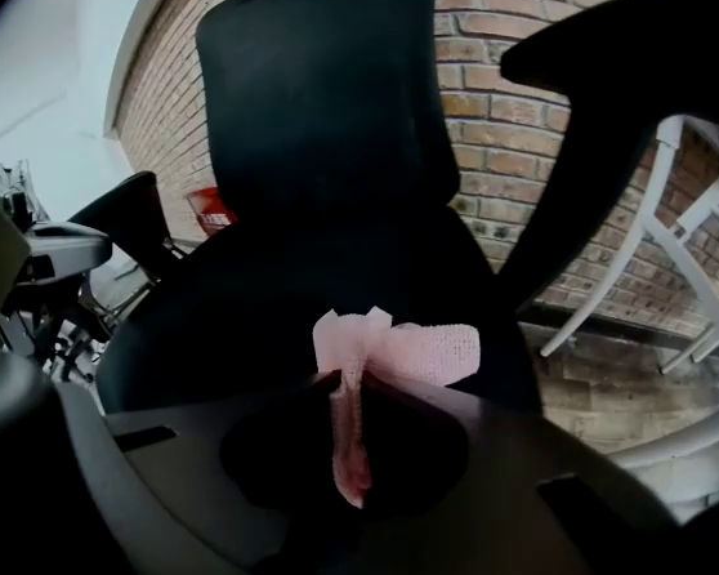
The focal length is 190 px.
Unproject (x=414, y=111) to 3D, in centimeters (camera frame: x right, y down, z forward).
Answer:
(7.9, -24.1, 20.5)

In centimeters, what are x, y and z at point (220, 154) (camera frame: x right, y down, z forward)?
(-27.8, -26.5, 28.6)

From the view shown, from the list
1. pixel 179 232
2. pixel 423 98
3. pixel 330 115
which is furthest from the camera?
pixel 179 232

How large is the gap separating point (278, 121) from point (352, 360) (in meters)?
0.382

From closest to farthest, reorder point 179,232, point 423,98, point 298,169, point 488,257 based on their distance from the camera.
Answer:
1. point 423,98
2. point 298,169
3. point 488,257
4. point 179,232

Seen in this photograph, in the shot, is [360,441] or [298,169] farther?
[298,169]

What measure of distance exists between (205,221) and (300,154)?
1.996 ft

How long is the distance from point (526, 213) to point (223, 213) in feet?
2.815

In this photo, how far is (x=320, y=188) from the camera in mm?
316

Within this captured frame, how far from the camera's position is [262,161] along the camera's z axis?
298mm

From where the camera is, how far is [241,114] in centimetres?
24.6

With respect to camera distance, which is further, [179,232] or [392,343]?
[179,232]

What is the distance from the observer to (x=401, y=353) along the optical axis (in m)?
0.114

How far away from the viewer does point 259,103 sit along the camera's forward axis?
23.5 centimetres

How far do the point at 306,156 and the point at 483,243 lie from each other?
1.597 ft

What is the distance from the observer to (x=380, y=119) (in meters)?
0.224

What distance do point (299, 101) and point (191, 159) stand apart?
927mm

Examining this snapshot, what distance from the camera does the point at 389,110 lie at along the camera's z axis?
0.213m

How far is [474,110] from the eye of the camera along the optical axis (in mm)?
271

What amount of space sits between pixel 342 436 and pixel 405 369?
55 millimetres

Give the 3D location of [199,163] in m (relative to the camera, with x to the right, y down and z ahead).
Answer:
(-0.776, -0.593, 0.661)

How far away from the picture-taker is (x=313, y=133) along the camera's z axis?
257 millimetres

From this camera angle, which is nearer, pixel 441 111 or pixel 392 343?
pixel 392 343
